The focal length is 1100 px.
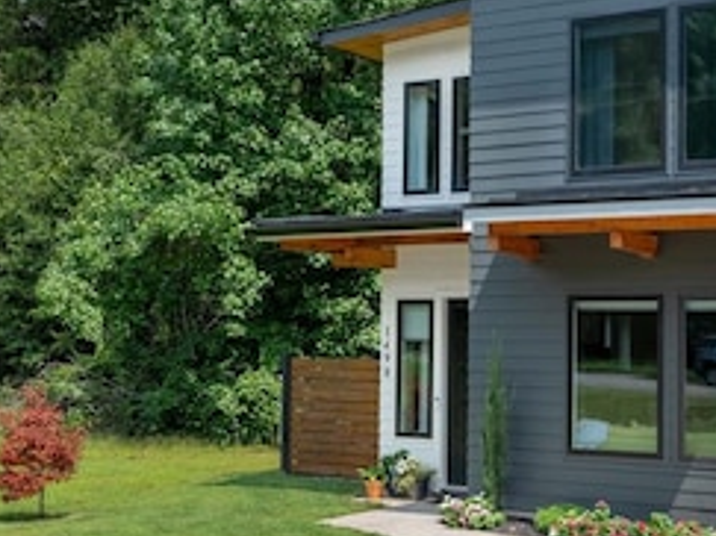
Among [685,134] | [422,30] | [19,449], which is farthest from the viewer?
[422,30]

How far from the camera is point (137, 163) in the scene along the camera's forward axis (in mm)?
23144

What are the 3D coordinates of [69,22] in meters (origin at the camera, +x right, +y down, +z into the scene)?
(-8.17, -7.12, 33.75)

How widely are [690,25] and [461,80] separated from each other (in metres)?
4.13

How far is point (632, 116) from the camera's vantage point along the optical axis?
31.8 ft

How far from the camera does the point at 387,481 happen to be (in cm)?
1245

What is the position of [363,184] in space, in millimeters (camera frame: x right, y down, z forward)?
(156, -1519, 20151)

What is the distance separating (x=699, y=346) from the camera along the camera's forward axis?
9.15 m

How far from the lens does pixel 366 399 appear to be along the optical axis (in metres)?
14.4

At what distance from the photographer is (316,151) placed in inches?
774

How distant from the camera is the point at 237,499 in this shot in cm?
1236

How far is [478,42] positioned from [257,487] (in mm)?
6162

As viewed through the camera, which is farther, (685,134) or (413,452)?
(413,452)

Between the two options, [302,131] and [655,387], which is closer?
[655,387]

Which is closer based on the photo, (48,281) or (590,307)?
(590,307)

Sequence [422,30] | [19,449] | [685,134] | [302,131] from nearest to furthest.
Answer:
[685,134], [19,449], [422,30], [302,131]

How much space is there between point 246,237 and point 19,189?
888 cm

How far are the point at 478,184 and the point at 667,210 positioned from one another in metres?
2.43

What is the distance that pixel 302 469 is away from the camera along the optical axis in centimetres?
1498

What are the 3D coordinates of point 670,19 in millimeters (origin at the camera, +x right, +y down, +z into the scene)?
(2756, -2208, 9434)

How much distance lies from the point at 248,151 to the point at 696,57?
1176cm

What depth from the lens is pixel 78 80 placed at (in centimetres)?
2677

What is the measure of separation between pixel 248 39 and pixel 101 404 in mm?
7349
